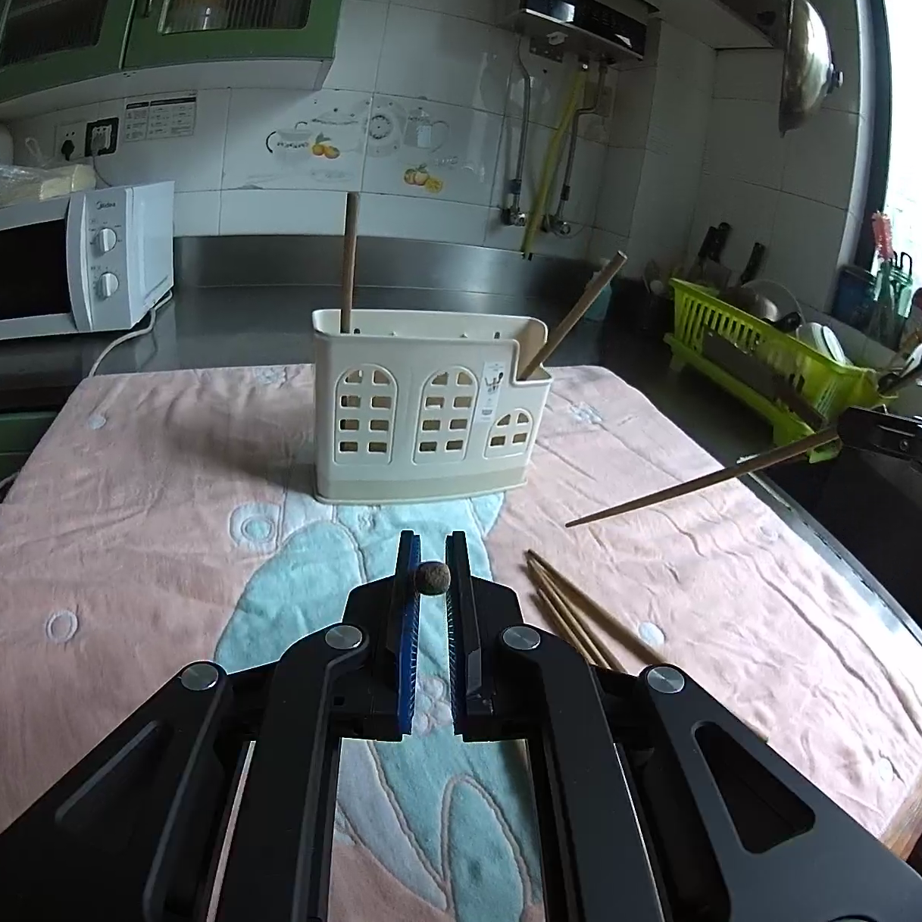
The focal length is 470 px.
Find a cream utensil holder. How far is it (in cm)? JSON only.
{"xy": [432, 413], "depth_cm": 35.4}
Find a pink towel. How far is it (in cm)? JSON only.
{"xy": [128, 542], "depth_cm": 28.8}
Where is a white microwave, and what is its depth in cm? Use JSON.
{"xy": [60, 270], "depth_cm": 55.6}
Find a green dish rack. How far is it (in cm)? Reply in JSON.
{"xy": [764, 362], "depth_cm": 65.3}
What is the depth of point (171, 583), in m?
0.268
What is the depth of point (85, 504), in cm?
30.8
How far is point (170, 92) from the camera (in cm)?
72.3
